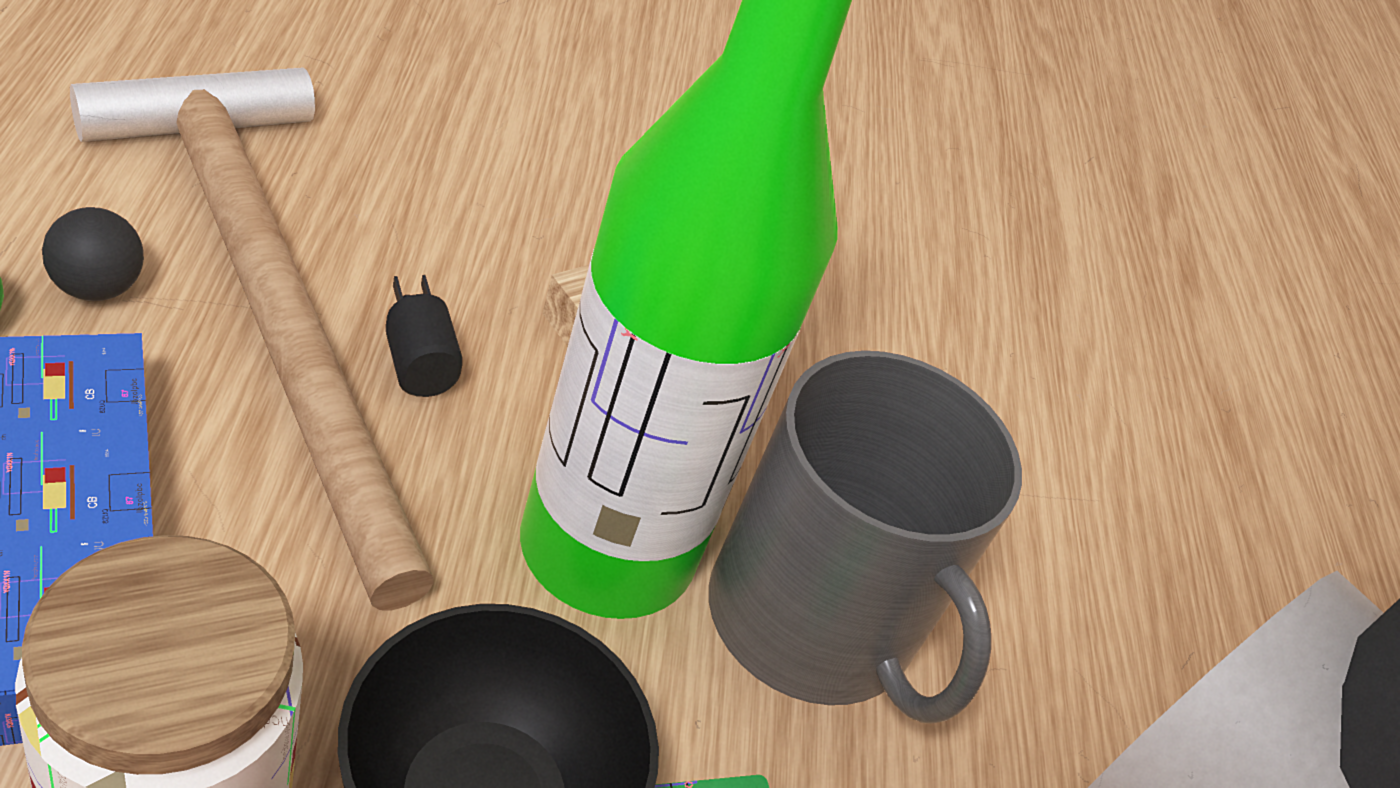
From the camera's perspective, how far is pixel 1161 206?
872 mm

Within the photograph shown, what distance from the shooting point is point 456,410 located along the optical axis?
0.612 metres

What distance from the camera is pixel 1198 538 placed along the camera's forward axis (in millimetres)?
677

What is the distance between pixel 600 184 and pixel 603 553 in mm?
277

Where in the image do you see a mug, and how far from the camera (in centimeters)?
(849,571), 49.7 centimeters

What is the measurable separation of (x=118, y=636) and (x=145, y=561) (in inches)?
0.97

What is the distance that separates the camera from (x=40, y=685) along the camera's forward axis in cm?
35.5

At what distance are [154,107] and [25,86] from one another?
7.4 cm

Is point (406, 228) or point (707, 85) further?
point (406, 228)

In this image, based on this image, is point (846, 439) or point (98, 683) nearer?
point (98, 683)

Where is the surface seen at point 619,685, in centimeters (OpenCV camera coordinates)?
(-2.8, 10.3, 49.3)

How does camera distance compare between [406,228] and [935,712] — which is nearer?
[935,712]

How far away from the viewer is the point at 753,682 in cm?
55.5

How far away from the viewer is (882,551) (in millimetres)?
485

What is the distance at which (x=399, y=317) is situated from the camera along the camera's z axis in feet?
1.975

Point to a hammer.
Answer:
(274, 293)

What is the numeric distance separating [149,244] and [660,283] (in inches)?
12.23

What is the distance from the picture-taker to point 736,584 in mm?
547

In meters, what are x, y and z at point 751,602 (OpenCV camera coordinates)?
(0.020, 0.081, 0.539)
